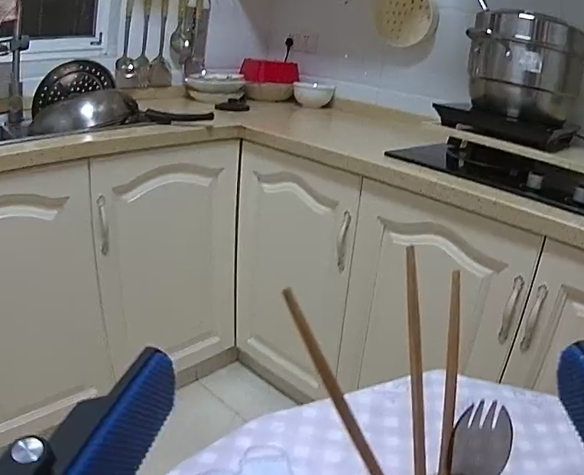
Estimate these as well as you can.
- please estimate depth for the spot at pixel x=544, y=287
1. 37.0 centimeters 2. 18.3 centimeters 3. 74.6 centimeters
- 3. 74.6 centimeters
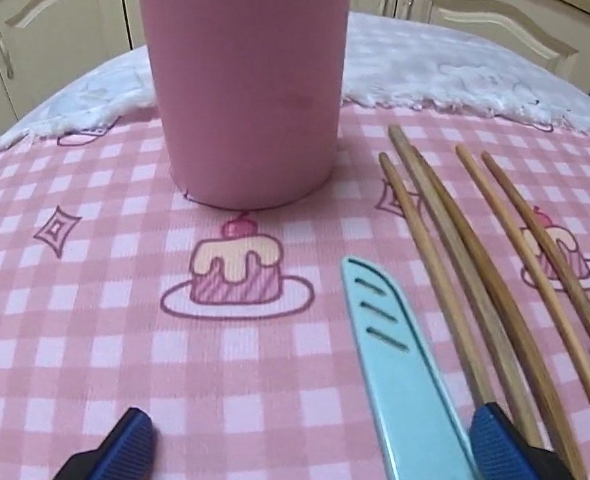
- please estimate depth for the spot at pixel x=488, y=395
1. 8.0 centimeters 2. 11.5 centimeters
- 2. 11.5 centimeters
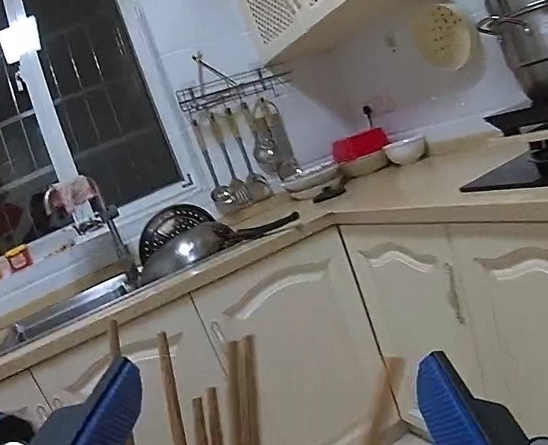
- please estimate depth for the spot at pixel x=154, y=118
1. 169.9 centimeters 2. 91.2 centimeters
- 1. 169.9 centimeters
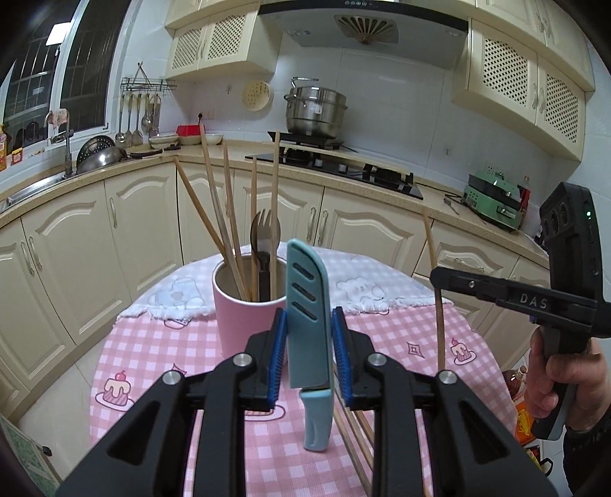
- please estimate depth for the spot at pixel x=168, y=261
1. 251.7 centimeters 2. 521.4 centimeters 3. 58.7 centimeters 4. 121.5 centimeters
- 4. 121.5 centimeters
